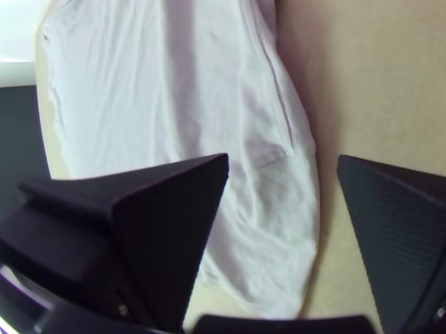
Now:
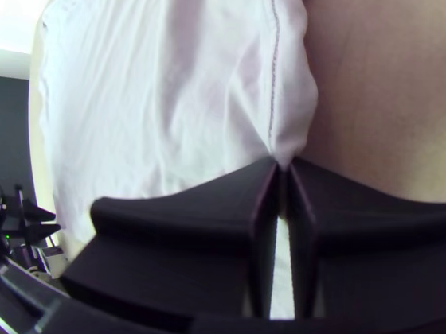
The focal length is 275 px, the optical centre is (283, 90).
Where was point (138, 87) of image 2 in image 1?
[146, 96]
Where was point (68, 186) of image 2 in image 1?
hidden
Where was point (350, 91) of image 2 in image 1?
[312, 97]
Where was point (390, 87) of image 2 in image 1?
[343, 93]
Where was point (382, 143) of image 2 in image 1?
[339, 136]
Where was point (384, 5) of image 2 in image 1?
[336, 25]
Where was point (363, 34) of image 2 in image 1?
[320, 51]
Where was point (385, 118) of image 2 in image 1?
[340, 117]
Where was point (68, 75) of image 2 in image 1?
[78, 86]
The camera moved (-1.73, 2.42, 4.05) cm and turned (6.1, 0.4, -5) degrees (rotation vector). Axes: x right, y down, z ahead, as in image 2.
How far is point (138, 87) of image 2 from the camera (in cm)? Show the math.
Match in image 1: (146, 96)
Lens distortion: too large to triangulate
Depth ≈ 22.4 cm
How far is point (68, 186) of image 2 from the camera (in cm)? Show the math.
Match in image 1: hidden, so can't triangulate
Depth ≈ 32.7 cm
